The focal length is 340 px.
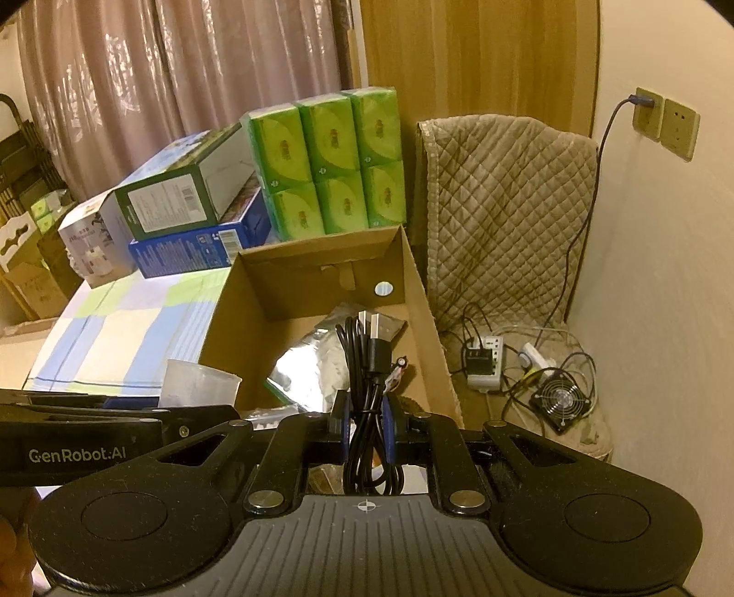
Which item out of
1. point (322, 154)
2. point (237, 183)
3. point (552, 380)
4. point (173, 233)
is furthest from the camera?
point (552, 380)

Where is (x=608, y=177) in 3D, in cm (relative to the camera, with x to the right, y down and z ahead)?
(53.0, -30.7, 56.5)

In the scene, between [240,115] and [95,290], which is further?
[240,115]

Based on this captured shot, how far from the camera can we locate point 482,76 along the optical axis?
20.57 inches

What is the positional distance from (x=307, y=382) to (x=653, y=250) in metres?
0.645

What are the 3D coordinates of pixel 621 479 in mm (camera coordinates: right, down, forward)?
(56, 35, 53)

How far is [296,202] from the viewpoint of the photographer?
1.804 feet

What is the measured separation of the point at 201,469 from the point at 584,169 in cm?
81.5

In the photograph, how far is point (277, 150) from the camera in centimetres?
48.1

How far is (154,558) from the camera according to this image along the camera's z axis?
1.41 inches

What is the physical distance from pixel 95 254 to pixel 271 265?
0.517 metres

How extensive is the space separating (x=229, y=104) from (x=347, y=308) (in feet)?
4.424

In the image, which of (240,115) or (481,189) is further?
(240,115)

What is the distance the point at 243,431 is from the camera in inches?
3.28

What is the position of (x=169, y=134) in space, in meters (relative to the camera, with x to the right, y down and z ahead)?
(-0.922, -0.866, 1.253)

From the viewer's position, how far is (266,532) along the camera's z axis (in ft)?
0.156

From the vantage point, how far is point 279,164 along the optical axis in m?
0.498

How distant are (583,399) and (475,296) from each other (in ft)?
1.195

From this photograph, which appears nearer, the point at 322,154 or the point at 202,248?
the point at 322,154

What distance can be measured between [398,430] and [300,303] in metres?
0.400

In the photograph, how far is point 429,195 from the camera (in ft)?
2.118

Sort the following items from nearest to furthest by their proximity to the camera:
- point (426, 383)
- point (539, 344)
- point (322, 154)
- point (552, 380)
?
1. point (426, 383)
2. point (322, 154)
3. point (552, 380)
4. point (539, 344)

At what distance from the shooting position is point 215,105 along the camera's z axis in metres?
1.233
